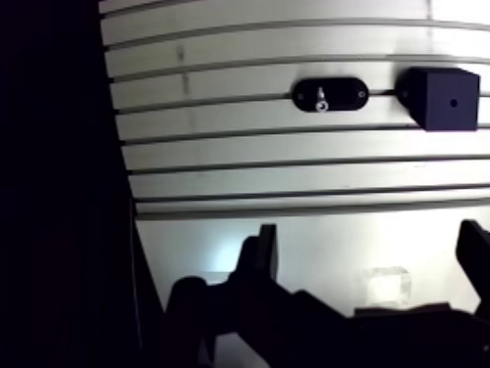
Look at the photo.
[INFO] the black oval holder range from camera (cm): 49
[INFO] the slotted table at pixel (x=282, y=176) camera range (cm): 56
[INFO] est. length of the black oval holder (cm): 10
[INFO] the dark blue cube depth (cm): 44
